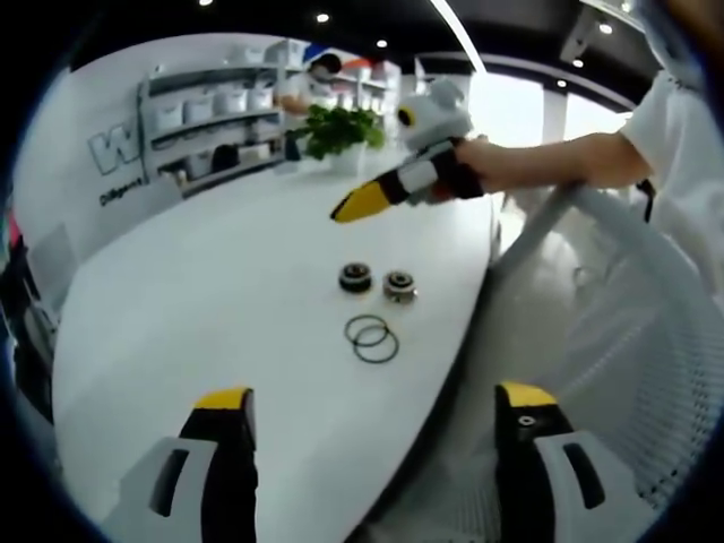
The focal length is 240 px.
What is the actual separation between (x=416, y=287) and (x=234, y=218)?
1.623 feet

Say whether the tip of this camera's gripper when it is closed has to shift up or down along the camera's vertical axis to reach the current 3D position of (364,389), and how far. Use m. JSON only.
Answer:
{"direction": "down", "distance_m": 0.037}

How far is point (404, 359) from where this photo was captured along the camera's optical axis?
0.218 m

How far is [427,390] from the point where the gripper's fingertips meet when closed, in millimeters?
94

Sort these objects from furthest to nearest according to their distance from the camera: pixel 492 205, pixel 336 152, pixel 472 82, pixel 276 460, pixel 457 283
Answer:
pixel 472 82
pixel 336 152
pixel 492 205
pixel 457 283
pixel 276 460

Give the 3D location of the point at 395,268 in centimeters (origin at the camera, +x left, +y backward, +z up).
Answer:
(-3.6, -34.2, 1.3)

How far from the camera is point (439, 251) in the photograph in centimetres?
38.2

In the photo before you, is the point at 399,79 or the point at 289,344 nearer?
the point at 289,344

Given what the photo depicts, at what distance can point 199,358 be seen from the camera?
20.4 cm

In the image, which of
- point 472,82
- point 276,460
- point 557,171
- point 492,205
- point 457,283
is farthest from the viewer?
point 472,82

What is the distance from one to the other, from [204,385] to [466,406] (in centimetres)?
24.7

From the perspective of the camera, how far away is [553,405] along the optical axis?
0.224 feet

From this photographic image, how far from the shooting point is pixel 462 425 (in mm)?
160

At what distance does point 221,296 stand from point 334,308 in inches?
6.52

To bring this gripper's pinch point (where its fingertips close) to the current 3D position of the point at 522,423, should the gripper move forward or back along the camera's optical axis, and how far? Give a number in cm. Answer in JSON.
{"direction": "back", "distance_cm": 5.1}

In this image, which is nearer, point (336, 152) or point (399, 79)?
point (336, 152)

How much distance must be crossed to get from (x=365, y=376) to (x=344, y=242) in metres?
0.255

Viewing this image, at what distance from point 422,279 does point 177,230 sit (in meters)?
0.667

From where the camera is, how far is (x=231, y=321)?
0.252 meters

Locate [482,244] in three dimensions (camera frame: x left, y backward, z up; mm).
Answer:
(-206, -406, 61)

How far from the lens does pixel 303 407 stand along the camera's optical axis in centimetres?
17.4

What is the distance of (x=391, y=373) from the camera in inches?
8.06

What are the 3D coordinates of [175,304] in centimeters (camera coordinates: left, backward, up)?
(28.8, -27.0, -4.0)

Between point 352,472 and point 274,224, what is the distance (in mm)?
479

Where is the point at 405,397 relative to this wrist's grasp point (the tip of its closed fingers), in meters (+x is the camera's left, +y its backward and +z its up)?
(-0.026, -0.069, -0.042)

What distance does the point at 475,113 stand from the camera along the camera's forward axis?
3.777 m
